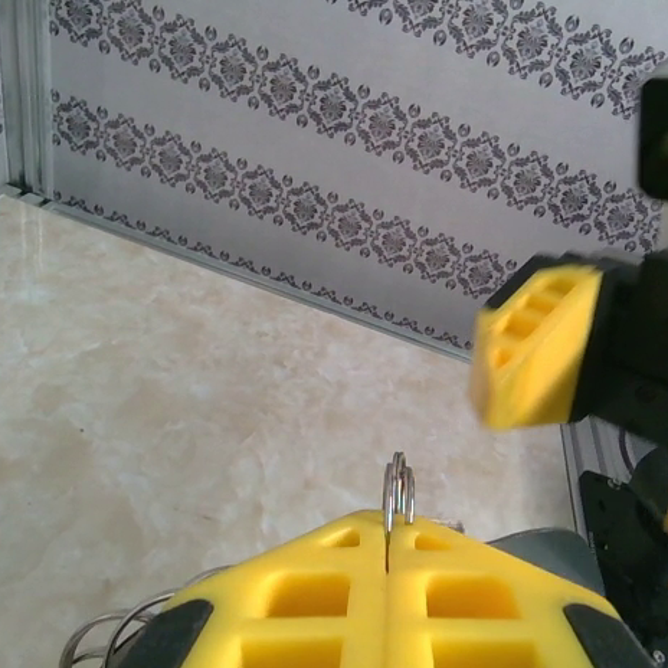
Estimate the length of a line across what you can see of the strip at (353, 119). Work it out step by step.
Physical span ≈ 6.6 cm
Edges: (345, 142), (366, 85)
Span in pixels = √((366 − 345)² + (142 − 85)²) = 61 px
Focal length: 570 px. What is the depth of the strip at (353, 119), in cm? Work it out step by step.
Depth = focal length × physical span / span in pixels = 570 × 6.6 / 61 = 61.7 cm
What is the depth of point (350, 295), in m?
0.777
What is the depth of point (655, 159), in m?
0.173
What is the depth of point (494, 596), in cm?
7.1
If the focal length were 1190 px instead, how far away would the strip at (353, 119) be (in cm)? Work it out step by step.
Depth = focal length × physical span / span in pixels = 1190 × 6.6 / 61 = 128.8 cm
